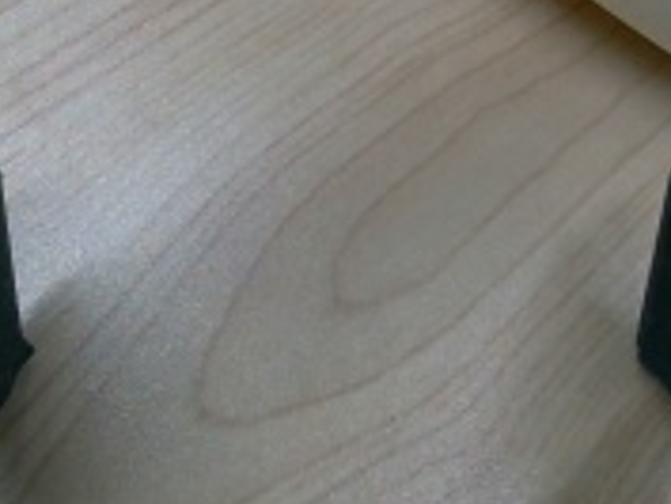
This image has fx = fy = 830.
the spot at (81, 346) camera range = 106 mm
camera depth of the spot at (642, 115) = 128 mm
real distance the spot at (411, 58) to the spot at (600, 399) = 57 mm
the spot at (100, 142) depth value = 117 mm
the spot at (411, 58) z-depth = 128 mm
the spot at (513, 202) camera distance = 120 mm
